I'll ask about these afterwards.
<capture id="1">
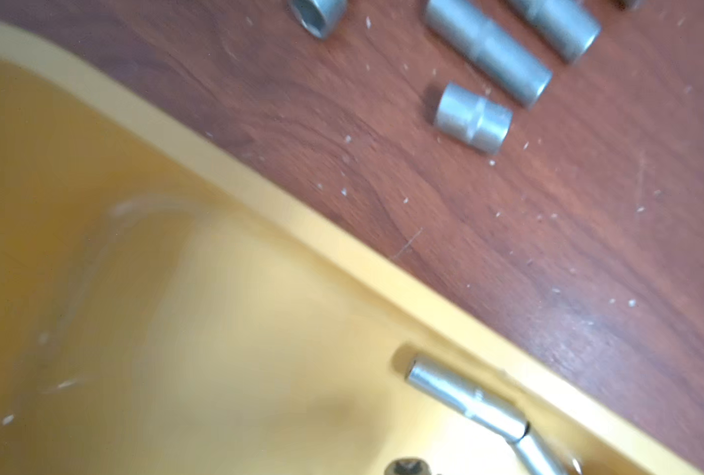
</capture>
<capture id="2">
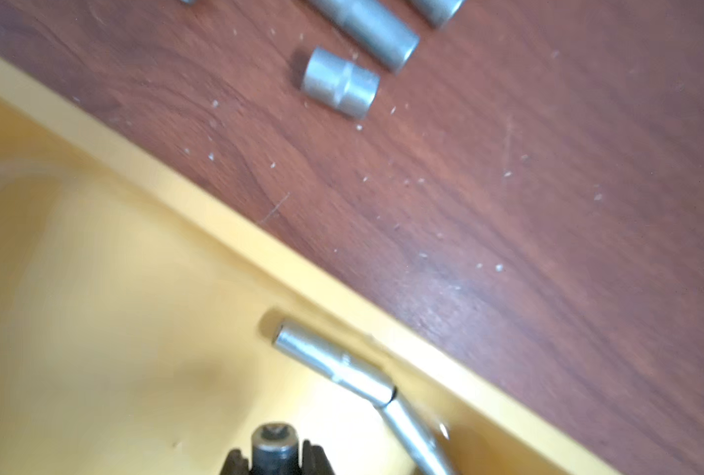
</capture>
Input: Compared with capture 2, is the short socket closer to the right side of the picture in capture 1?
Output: yes
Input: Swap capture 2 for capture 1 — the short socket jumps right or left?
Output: right
